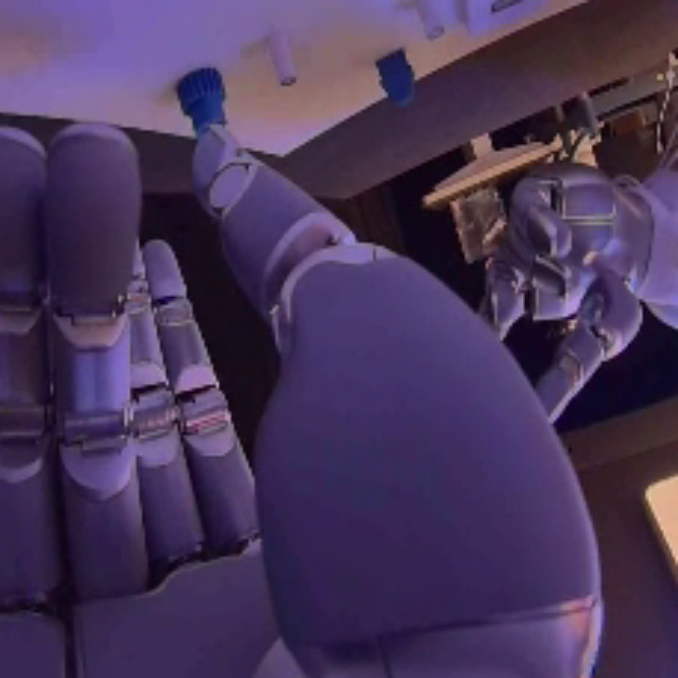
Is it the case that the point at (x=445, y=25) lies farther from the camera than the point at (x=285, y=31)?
Yes

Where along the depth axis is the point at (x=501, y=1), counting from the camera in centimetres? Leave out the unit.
17.5

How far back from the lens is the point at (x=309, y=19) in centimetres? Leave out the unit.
15.2

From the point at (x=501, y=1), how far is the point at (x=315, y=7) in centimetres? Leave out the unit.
10.6

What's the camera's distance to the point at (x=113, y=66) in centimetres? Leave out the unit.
12.1

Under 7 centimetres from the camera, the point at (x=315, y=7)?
No

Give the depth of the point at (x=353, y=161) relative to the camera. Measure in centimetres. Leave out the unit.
46.7

